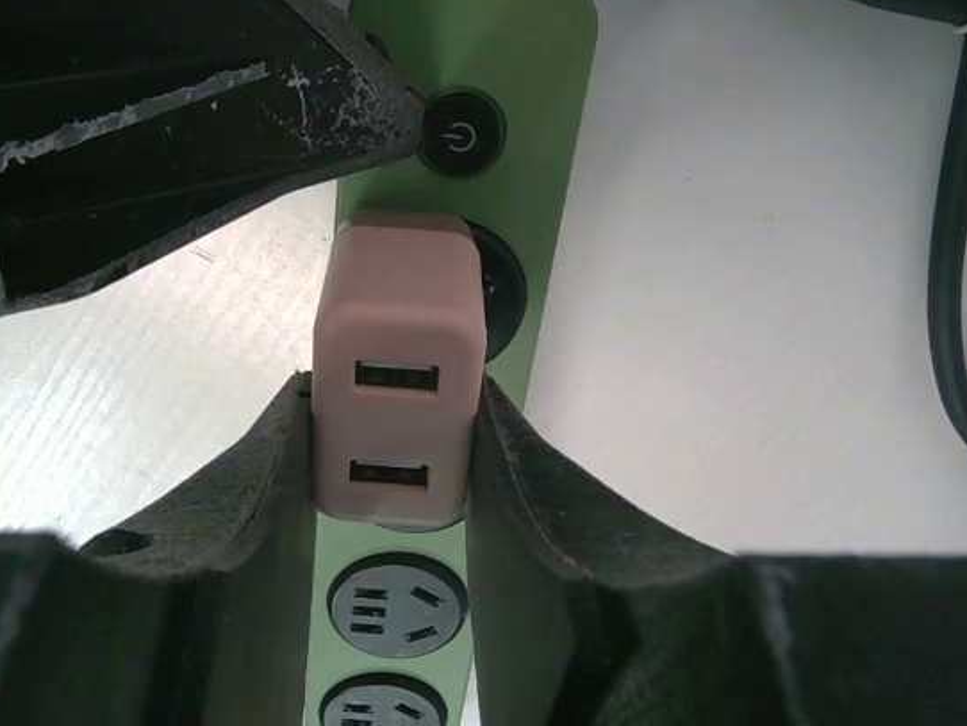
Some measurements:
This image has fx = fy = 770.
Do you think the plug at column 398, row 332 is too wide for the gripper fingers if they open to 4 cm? no
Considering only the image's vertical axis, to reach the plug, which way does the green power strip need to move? down
